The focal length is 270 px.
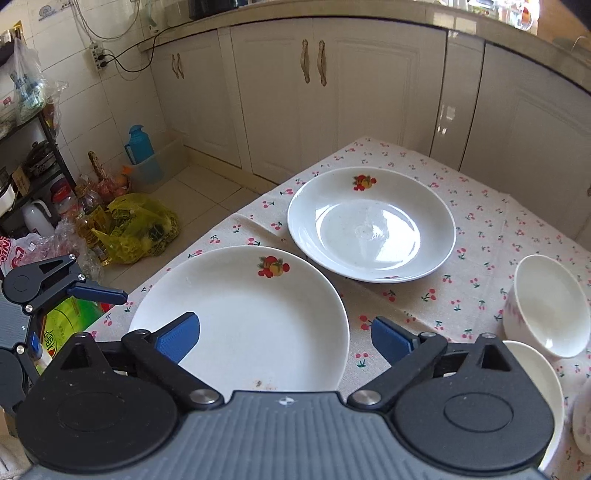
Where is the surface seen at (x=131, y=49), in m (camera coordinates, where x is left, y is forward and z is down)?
(0.875, 1.050, -1.159)

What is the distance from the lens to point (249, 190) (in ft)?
4.321

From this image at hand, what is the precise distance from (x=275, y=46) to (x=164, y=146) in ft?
3.221

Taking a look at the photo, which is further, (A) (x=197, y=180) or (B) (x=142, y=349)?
(A) (x=197, y=180)

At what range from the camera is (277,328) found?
0.765ft

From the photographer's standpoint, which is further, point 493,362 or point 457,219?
point 457,219

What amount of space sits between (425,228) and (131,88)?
5.636ft

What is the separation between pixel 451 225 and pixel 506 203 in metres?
0.170

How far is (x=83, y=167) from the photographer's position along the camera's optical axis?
1258 millimetres

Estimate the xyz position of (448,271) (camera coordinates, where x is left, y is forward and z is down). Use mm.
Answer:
(-171, 252, 19)

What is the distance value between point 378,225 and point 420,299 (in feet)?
0.338

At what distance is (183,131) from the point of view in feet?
4.714

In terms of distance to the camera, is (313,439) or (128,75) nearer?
(313,439)

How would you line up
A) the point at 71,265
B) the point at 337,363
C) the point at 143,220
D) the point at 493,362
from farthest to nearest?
1. the point at 143,220
2. the point at 71,265
3. the point at 337,363
4. the point at 493,362

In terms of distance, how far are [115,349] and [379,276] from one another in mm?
226

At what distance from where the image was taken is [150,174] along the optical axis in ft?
4.543

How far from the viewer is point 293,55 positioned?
0.676 metres

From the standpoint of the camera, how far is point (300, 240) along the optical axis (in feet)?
0.861

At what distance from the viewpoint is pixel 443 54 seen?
0.409 meters

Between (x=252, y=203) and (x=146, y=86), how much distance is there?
1.556 meters

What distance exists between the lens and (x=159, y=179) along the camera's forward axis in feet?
4.750

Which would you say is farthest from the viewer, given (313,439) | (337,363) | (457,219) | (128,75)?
(128,75)

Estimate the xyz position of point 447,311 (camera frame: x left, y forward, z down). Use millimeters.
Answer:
(-152, 223, 54)
